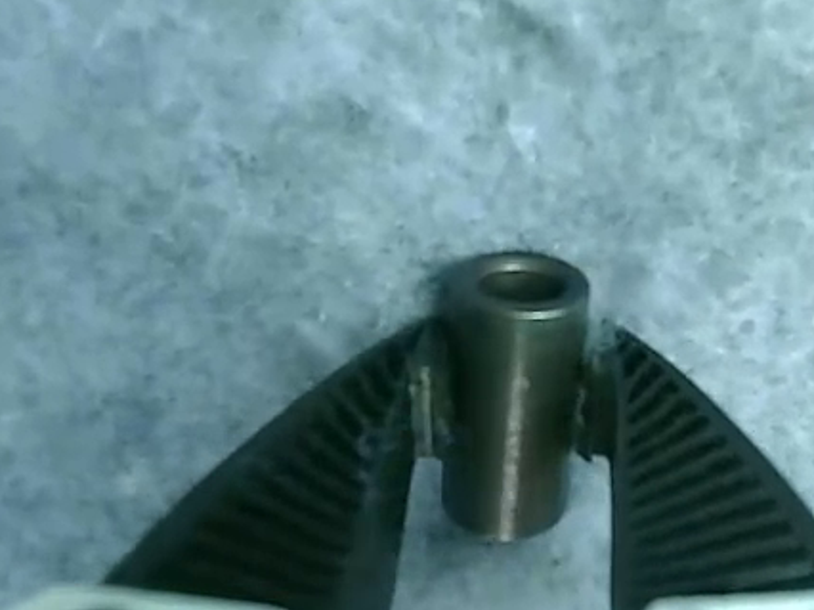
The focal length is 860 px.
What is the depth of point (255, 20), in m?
0.104
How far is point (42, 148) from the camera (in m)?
0.111
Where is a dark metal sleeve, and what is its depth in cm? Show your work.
Position in the image: (514, 396)
Opposite edges: (514, 253), (514, 540)
Size in pixels = 540 - 253 = 287 px
Physical size ≈ 3.8 cm
Distance from the camera = focal length * physical size / size in pixels = 860 * 3.8 / 287 = 11.4 cm
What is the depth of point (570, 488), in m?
0.130
